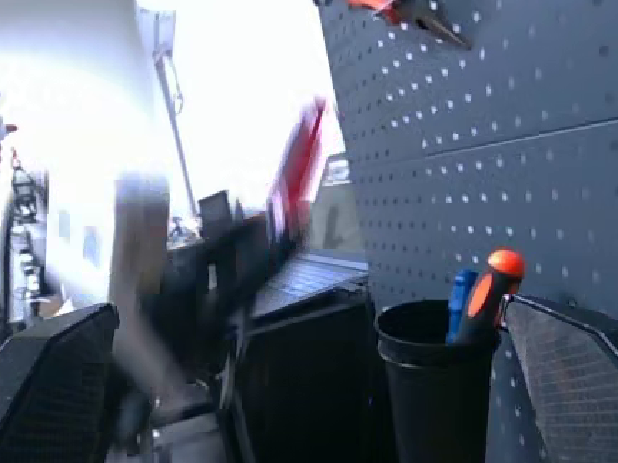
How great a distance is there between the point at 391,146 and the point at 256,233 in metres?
0.29

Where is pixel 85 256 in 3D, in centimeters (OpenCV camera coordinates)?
(-7.4, 0.8, 18.1)

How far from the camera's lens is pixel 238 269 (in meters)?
0.25

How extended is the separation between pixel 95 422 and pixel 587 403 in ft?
0.24

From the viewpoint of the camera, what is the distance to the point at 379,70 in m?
0.52

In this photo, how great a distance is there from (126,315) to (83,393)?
0.11 metres

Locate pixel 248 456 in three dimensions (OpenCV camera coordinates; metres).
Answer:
(-0.091, 0.338, 0.823)

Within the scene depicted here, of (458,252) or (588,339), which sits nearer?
(588,339)

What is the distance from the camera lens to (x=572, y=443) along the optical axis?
8.5cm

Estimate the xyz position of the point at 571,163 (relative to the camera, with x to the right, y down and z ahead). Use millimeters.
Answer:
(144, -37, 327)

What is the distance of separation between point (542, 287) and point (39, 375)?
1.169 feet

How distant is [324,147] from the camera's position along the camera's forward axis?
10.72 inches

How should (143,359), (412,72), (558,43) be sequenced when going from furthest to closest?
(412,72) → (558,43) → (143,359)

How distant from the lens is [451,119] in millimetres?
428

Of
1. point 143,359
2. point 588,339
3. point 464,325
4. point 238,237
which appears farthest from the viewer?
point 464,325

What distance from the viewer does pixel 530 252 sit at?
1.242ft

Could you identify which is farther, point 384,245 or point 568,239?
point 384,245

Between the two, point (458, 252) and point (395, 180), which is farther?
point (395, 180)

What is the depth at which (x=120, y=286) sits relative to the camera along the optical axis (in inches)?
7.03

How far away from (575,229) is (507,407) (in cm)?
18.2

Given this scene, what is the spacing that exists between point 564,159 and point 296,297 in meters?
0.59

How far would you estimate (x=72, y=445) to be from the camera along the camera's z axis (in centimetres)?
7.6

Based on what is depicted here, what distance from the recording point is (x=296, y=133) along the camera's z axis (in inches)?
10.41
